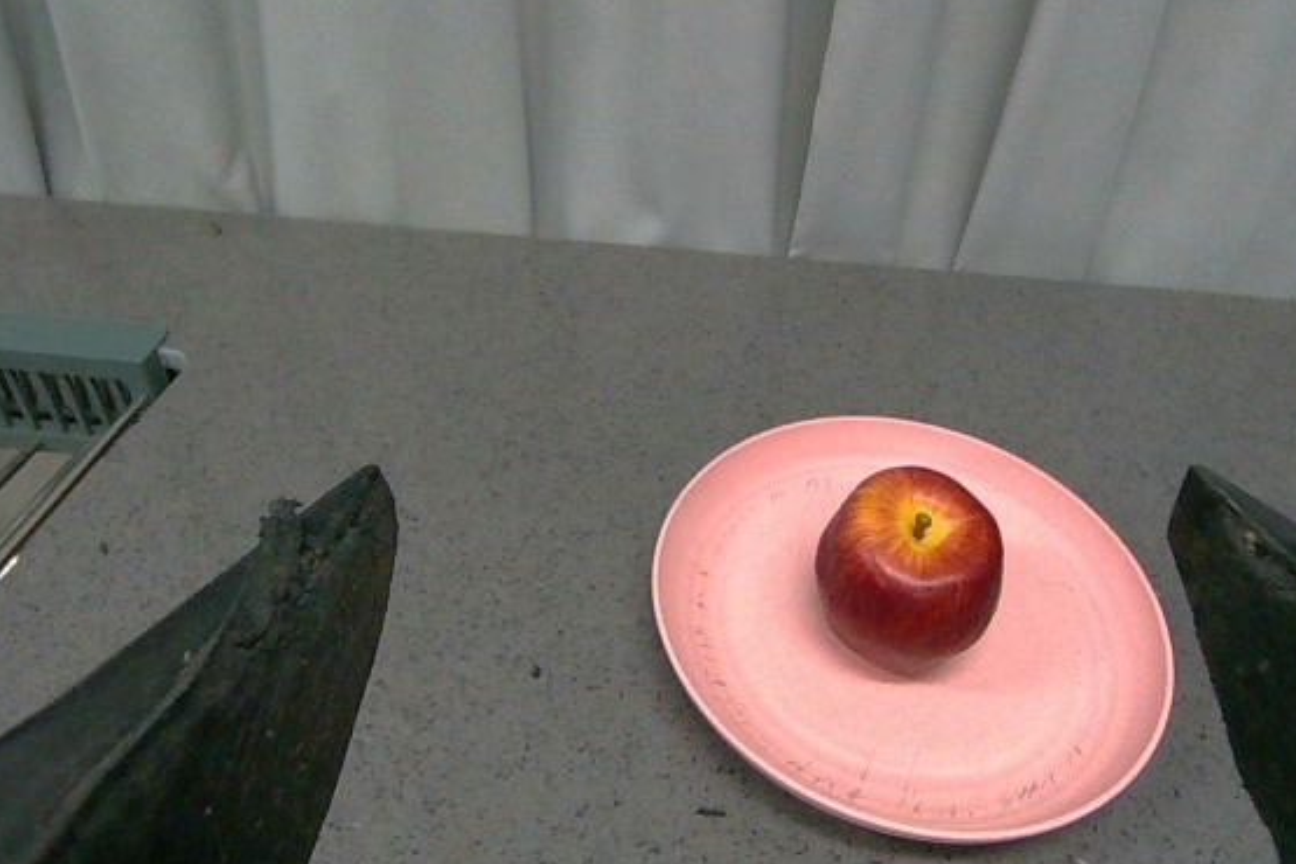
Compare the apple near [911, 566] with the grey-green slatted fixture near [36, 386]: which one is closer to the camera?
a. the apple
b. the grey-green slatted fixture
a. the apple
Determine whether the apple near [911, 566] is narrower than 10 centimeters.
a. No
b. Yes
b. Yes
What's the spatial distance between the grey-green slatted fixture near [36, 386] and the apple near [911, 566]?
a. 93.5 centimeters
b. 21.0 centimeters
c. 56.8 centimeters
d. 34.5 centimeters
c. 56.8 centimeters
